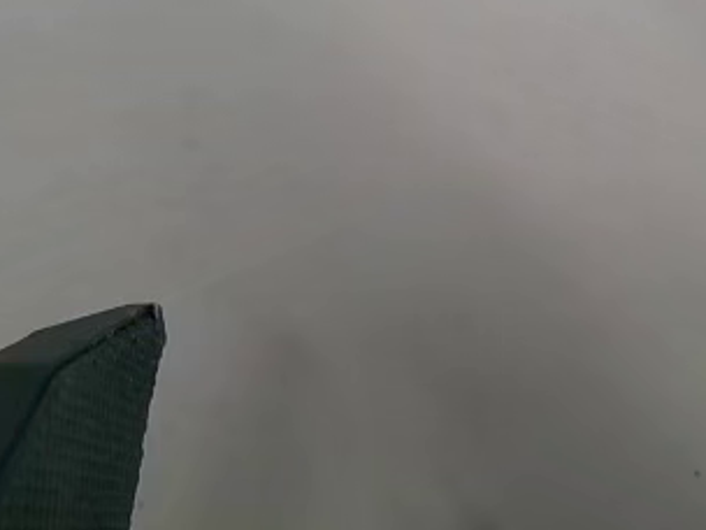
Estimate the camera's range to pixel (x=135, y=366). 9.9 cm.
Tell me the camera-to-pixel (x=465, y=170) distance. 16.9 cm.
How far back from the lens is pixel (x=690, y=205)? 17.2 cm.
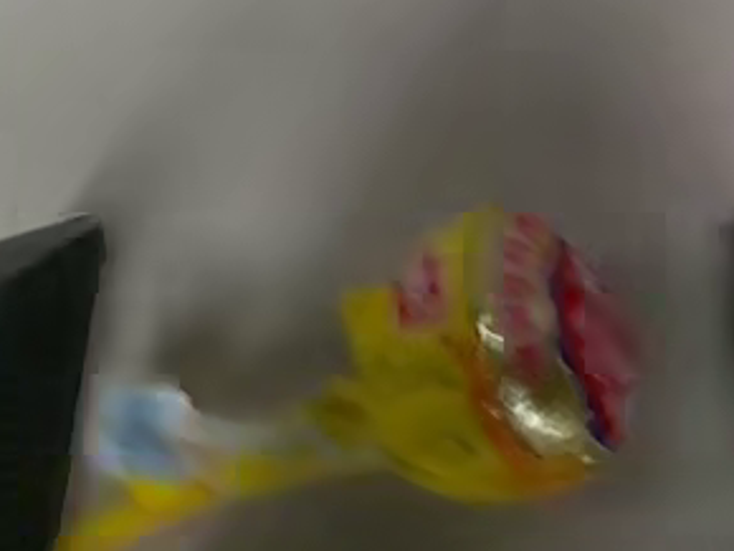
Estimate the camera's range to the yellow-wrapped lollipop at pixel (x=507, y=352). 7.7 cm.
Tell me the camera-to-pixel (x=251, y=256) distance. 9.9 cm.
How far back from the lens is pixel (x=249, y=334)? 9.7 cm.
